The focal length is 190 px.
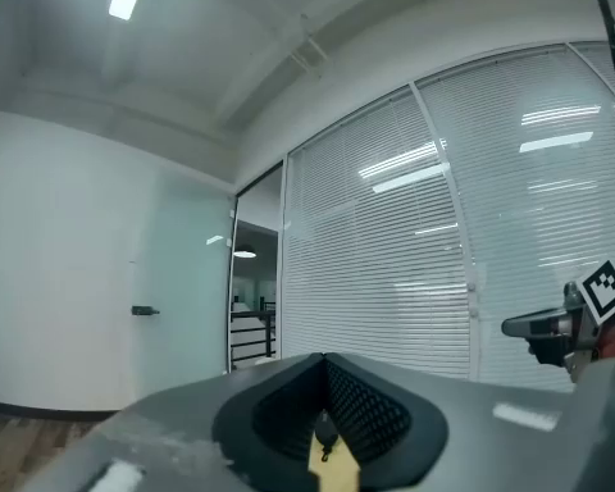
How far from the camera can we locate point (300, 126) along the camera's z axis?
1.50 m

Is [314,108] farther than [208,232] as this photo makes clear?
No

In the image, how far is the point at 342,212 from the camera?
1.10m

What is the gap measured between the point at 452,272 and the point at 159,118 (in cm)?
294.1

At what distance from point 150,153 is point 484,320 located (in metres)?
2.72

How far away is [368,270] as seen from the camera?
0.93 metres

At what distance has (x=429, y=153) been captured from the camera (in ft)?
2.61

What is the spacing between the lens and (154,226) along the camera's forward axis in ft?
4.86

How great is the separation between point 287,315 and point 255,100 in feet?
7.94

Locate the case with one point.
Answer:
(324, 432)

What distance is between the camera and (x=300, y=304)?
117.2cm

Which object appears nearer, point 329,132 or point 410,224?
point 410,224

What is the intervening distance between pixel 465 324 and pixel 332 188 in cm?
100.5

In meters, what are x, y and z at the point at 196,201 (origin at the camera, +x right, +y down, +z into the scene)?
(-1.125, -0.454, 1.802)

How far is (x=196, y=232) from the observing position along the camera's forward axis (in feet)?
5.75

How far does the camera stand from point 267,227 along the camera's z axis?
258.8cm

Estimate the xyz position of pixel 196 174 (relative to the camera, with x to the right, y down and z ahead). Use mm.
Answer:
(-1178, -760, 1847)

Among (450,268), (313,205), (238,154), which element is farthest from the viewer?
(238,154)
